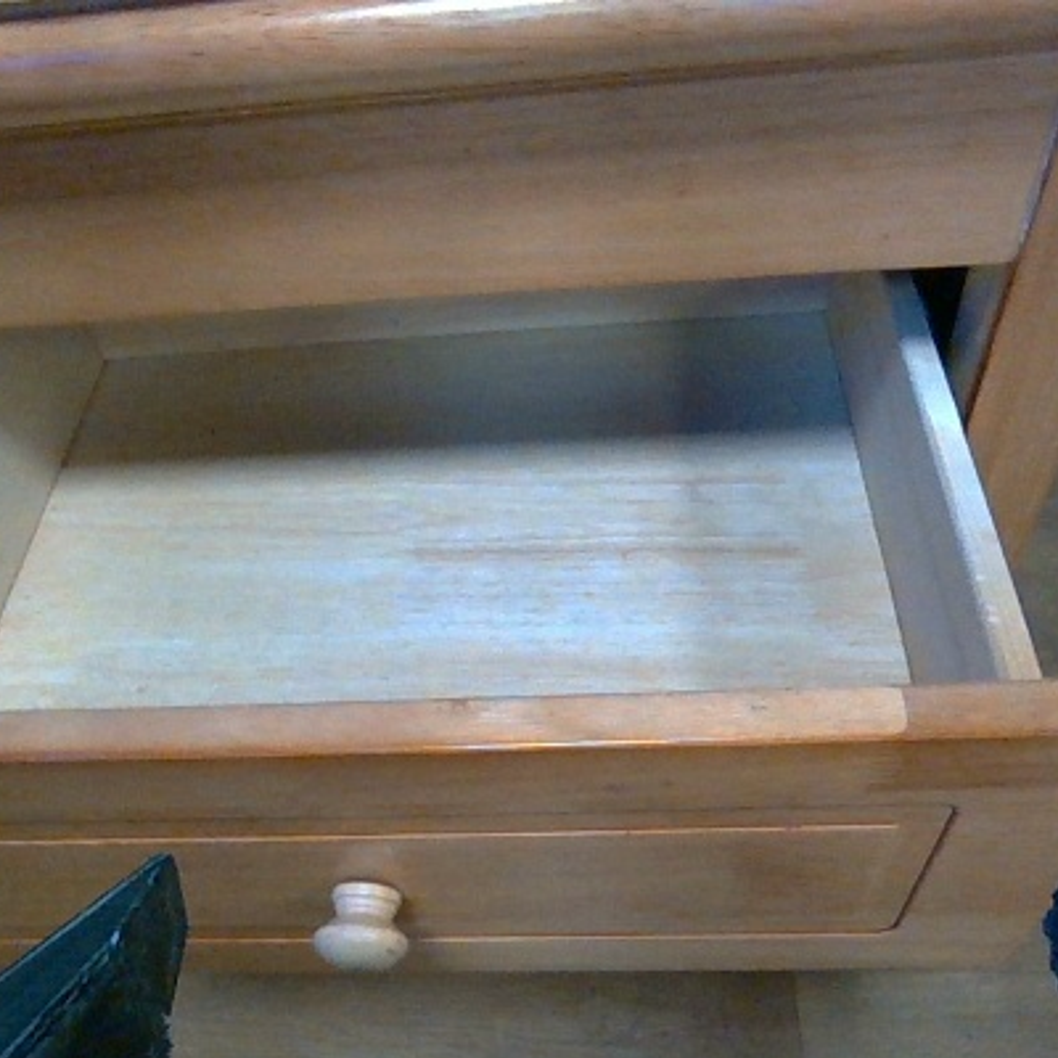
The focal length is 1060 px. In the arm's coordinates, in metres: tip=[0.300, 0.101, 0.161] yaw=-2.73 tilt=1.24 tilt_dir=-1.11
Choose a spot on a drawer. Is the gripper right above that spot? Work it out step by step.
Drawer: at (461, 569)
Where the gripper would land: below the picture
Offset right in the picture ≈ -0.052 m
Offset up in the picture ≈ 0.227 m
Picture right, in the arm's axes = (cos(yaw), sin(yaw)) = (cos(-2.73), sin(-2.73)) = (-0.916, -0.400)
Picture up, in the arm's axes = (-sin(yaw), cos(yaw)) = (0.400, -0.916)
Move = offset right × picture right + offset up × picture up = -0.052 × (-0.916, -0.400) + 0.227 × (0.400, -0.916) = (0.138, -0.187) m
New position = tip + move = (0.300, 0.101) + (0.138, -0.187) = (0.438, -0.086) m
Length of the move = √(0.138² + (-0.187)²) = 0.232 m
Lined up (within 0.02 m)? 0.232 ≥ 0.02, so no
